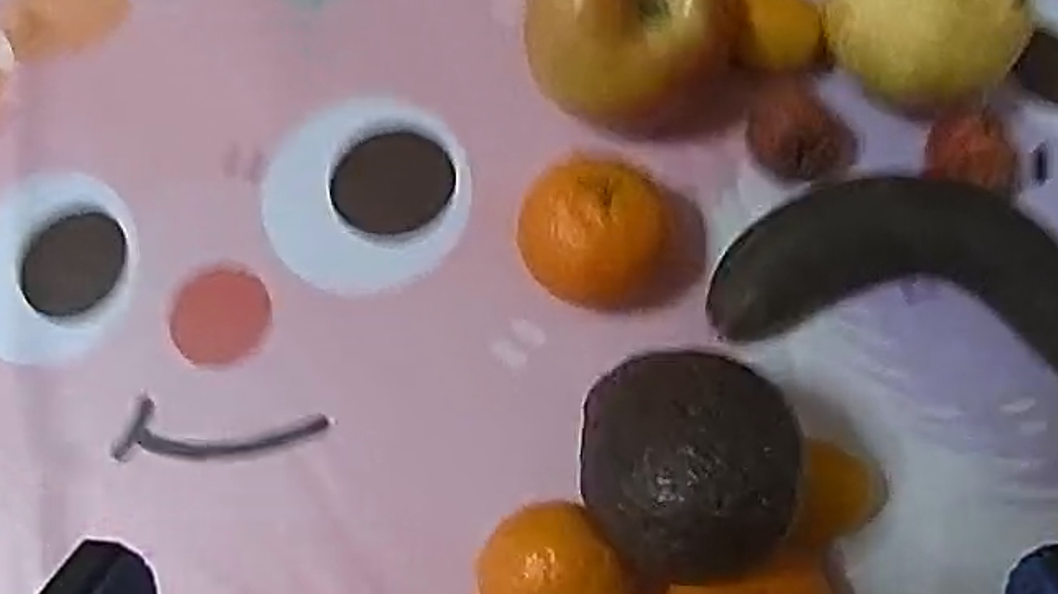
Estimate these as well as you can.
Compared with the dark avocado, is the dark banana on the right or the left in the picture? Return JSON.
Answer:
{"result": "right"}
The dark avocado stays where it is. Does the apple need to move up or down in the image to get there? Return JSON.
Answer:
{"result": "down"}
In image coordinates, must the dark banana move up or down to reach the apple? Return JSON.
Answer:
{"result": "up"}
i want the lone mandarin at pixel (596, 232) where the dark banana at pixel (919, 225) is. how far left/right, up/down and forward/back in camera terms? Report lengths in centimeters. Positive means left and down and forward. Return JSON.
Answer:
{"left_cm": -10.0, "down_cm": -0.3, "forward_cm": 1.8}
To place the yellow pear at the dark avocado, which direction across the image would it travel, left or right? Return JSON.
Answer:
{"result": "left"}
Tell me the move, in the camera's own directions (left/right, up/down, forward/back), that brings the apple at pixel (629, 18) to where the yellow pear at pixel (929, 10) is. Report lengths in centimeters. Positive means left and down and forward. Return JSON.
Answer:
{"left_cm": -9.2, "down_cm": -0.6, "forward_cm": 0.0}
